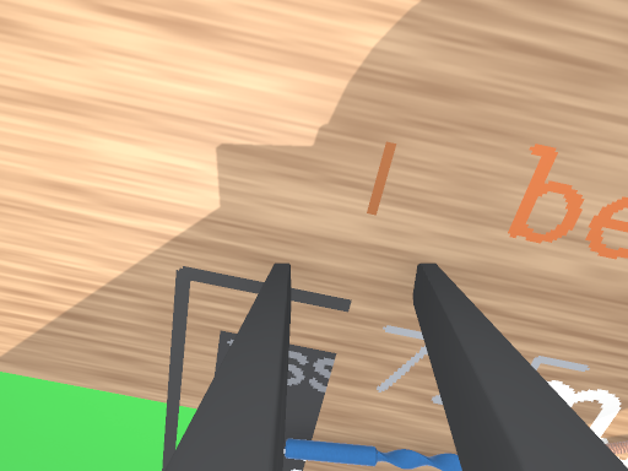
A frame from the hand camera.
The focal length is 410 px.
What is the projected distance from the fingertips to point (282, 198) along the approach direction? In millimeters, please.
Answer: 5mm
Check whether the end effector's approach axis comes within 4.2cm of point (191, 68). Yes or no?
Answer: no
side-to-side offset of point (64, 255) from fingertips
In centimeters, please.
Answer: 6.9cm left
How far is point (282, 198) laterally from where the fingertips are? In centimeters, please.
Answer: 1.6cm left
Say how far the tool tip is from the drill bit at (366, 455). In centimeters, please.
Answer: 5.6cm
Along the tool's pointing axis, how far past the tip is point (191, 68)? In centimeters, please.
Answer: 0.9cm
